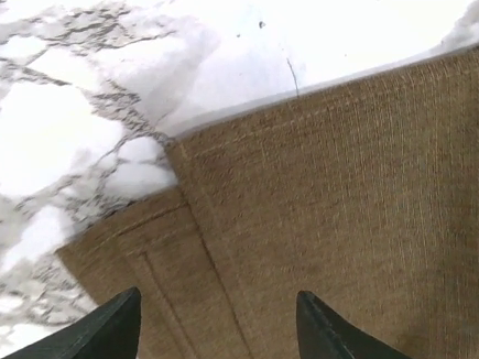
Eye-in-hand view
**Question:** fingertips to the cloth near x=413, y=194, forward component along the gripper's pointing direction only, in mm?
**Answer:** 61 mm

**Question:** Lateral offset, tool tip to the cloth near x=413, y=194, in mm?
**Answer:** right by 87 mm

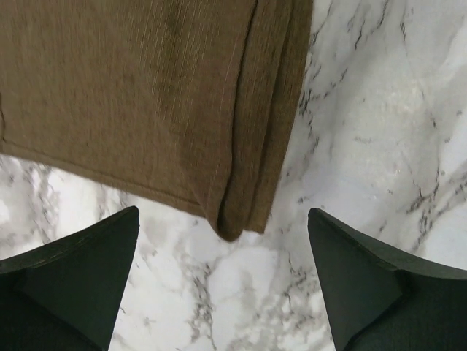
**Question:** fingertips to the brown napkin near x=163, y=100, forward component along the gripper's pointing direction only, in mm?
**Answer:** 71 mm

**Question:** Lateral offset, tool tip to the brown napkin near x=163, y=100, in mm?
**Answer:** left by 39 mm

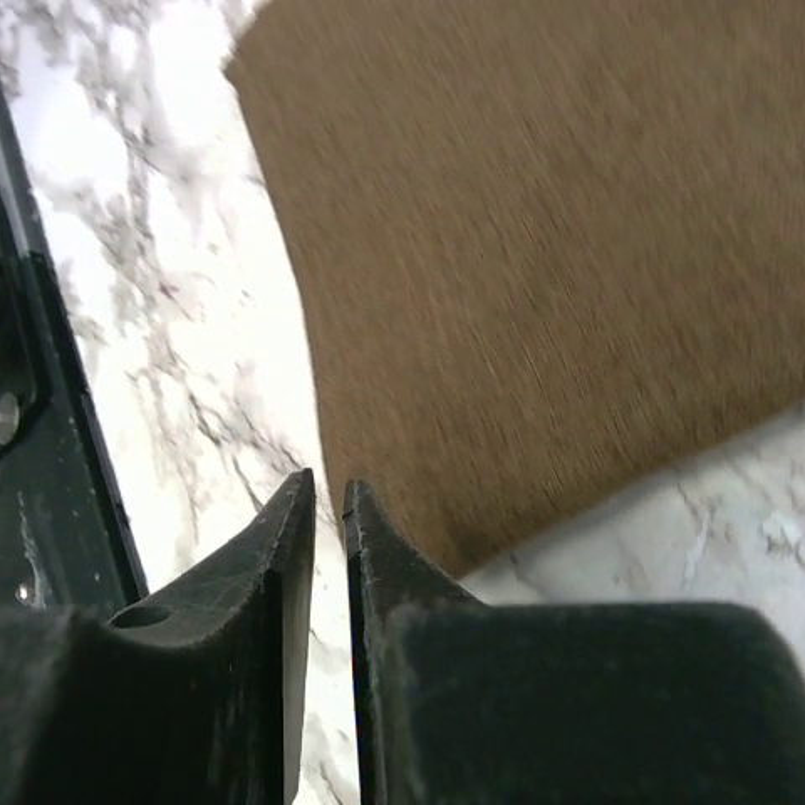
**Question:** fingertips to the brown napkin near x=586, y=225, forward component along the gripper's pointing direction only, in mm?
**Answer:** 61 mm

**Question:** Lateral offset, tool tip to the brown napkin near x=586, y=225, in mm?
**Answer:** right by 65 mm

